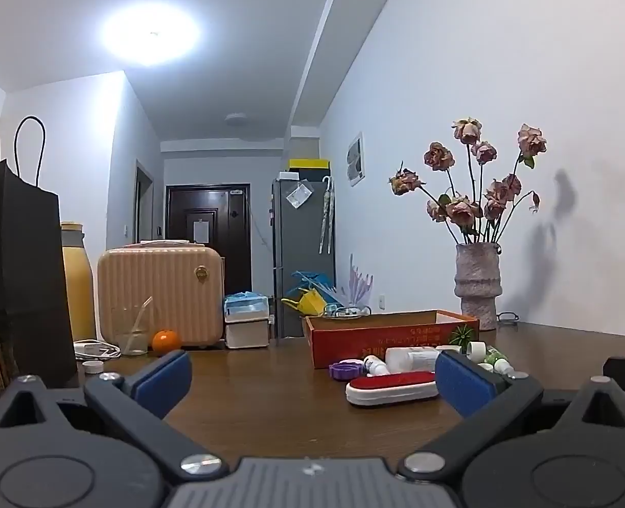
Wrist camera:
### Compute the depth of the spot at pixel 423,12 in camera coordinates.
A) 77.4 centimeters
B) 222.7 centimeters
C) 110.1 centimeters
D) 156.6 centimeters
D) 156.6 centimeters

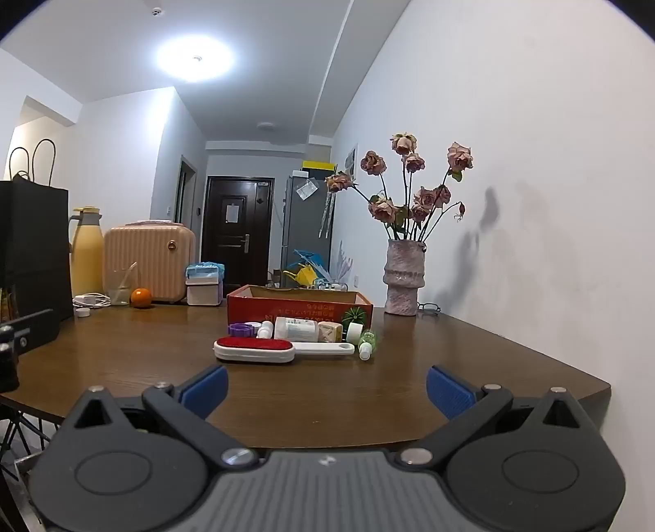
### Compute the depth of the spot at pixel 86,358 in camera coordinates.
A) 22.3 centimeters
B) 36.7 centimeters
B) 36.7 centimeters

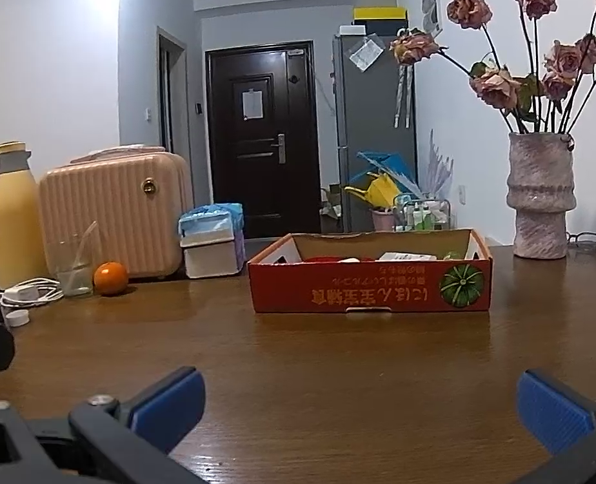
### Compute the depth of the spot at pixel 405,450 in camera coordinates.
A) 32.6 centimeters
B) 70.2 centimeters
A) 32.6 centimeters

